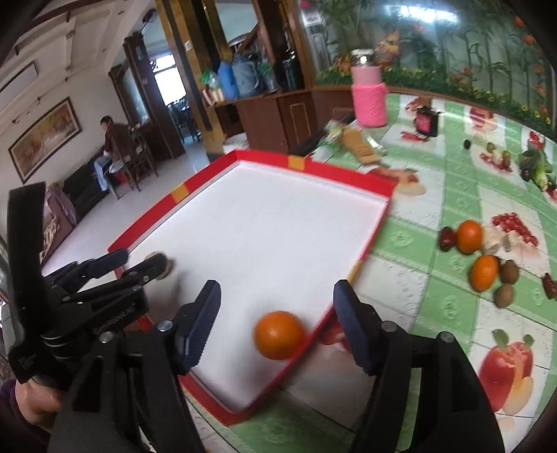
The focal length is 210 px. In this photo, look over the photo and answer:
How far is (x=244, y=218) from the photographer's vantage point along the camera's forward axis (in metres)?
0.247

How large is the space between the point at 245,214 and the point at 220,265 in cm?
7.3

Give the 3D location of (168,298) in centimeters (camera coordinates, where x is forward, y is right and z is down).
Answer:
(18.5, -10.6, 6.7)

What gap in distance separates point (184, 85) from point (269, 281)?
93.13 inches

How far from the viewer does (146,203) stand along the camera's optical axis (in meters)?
2.236

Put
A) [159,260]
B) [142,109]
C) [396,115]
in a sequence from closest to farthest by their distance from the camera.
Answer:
[159,260]
[396,115]
[142,109]

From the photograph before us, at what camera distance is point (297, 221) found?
0.745 feet

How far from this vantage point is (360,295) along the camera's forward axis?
0.517ft

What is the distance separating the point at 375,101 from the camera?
0.364 meters

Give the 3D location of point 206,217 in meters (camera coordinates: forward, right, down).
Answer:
(0.264, -0.088, -0.016)

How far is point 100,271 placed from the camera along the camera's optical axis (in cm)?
15.3

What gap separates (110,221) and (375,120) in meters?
3.033

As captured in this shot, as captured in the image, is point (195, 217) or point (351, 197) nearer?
point (351, 197)

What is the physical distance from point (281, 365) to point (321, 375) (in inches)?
1.14

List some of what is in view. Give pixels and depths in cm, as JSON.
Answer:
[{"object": "orange", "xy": [279, 335], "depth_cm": 12.3}, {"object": "pink knitted bottle", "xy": [370, 94], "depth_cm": 35.5}, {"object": "red-rimmed white tray", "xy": [348, 174], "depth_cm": 23.7}, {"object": "green fruit-print tablecloth", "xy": [435, 296], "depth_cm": 13.4}, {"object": "small black box", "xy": [427, 121], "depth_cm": 31.9}]

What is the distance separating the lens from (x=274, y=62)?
1156 millimetres

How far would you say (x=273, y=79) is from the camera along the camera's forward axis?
1242mm

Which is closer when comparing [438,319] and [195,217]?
[438,319]
